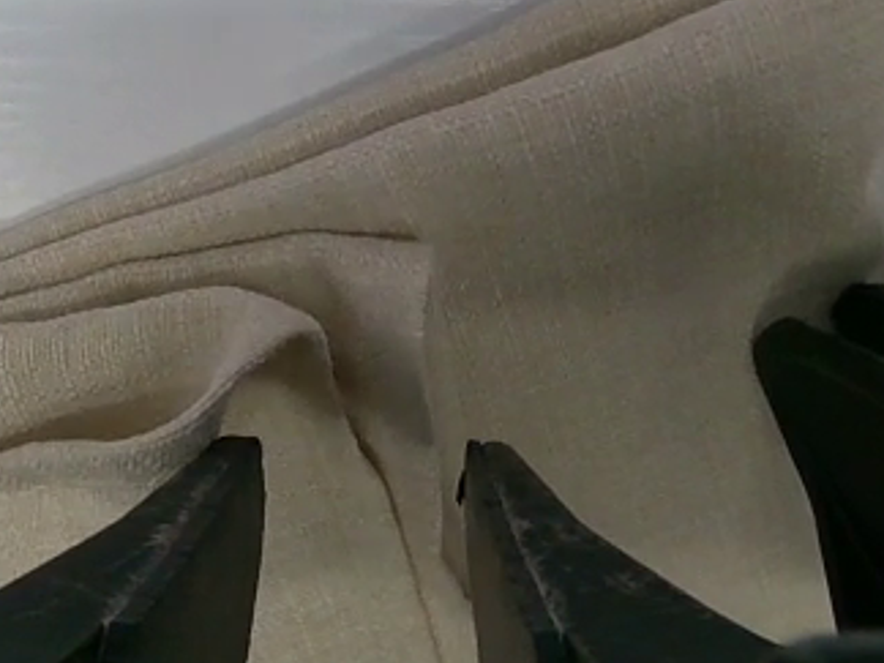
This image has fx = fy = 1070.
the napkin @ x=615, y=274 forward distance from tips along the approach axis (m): 0.036
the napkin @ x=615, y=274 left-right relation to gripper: right
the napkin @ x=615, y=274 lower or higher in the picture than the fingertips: higher
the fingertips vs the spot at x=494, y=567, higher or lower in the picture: higher
